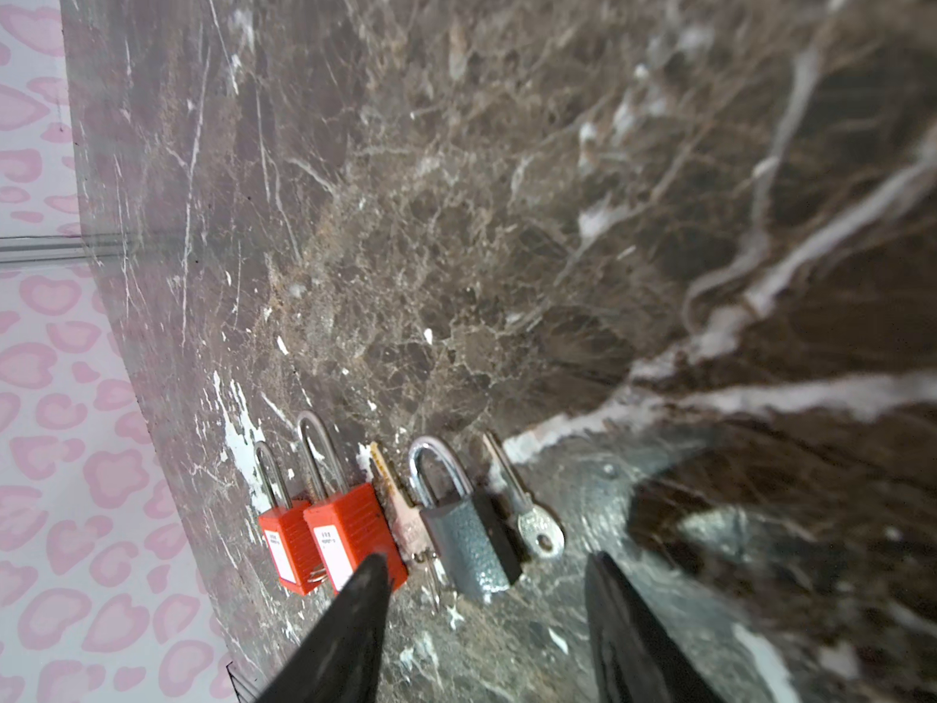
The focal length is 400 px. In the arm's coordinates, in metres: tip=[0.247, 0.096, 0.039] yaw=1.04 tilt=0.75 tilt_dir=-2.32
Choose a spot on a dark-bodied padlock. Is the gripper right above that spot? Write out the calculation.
Dark-bodied padlock: at (464, 523)
Going straight down, the gripper lands at: (550, 506)
Offset right in the image ≈ -0.024 m
Offset up in the image ≈ -0.012 m
Image right, in the arm's axes = (cos(yaw), sin(yaw)) = (cos(1.04), sin(1.04)) = (0.506, 0.862)
Image up, in the arm's axes = (-sin(yaw), cos(yaw)) = (-0.862, 0.506)
Move = offset right × image right + offset up × image up = -0.024 × (0.506, 0.862) + (-0.012) × (-0.862, 0.506) = (-0.002, -0.027) m
Goal = tip + move = (0.247, 0.096) + (-0.002, -0.027) = (0.245, 0.069) m
Distance to move = √((-0.002)² + (-0.027)²) = 0.027 m
Lined up (within 0.02 m)? 0.027 ≥ 0.02, so no
